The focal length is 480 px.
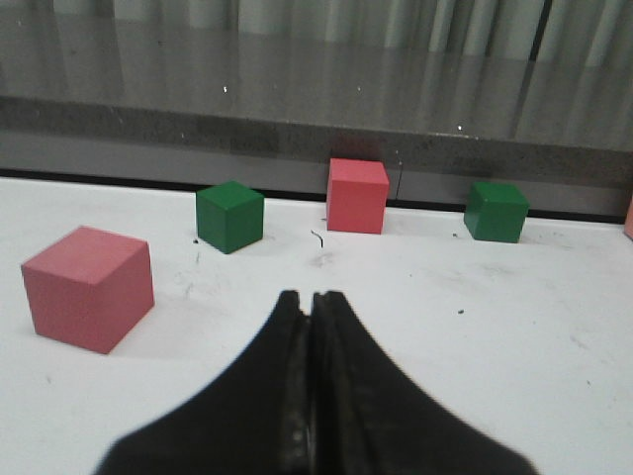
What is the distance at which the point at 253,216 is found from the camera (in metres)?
0.475

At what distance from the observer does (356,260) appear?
477 mm

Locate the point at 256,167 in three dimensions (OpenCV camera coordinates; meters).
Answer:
(-0.072, -0.057, 0.574)

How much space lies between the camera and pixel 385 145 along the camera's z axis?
554 mm

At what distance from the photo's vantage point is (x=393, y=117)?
1.945ft

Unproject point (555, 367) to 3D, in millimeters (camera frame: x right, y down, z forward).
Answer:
(179, 114, 368)

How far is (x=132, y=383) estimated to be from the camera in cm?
32.2

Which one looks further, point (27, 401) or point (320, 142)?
point (320, 142)

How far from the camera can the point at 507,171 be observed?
1.866ft

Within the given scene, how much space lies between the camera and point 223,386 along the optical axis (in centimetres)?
7.5

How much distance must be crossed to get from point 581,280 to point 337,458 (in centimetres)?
48.0

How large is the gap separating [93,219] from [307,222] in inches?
8.78

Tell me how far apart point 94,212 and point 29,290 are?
0.197 metres

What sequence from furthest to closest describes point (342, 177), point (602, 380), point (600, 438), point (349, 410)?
point (342, 177) > point (602, 380) > point (600, 438) > point (349, 410)

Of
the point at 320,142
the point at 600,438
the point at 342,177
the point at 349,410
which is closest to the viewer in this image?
the point at 349,410

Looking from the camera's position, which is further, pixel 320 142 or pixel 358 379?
pixel 320 142

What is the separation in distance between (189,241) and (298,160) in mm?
163

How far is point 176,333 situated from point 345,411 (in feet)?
1.038

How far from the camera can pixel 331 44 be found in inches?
42.17

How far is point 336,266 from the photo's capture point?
0.465 m

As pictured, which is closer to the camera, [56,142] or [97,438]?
[97,438]

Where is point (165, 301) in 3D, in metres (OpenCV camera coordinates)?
(-0.124, 0.070, 0.398)

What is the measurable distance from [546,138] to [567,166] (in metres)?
0.040
